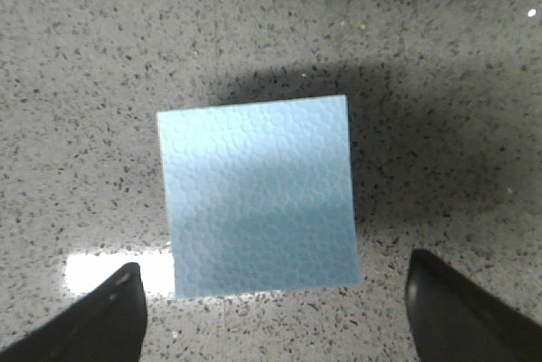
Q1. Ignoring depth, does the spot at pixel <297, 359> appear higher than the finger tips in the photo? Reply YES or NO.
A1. NO

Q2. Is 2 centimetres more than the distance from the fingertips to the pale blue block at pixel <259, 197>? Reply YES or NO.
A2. NO

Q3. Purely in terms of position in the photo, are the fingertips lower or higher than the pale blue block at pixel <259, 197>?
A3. lower

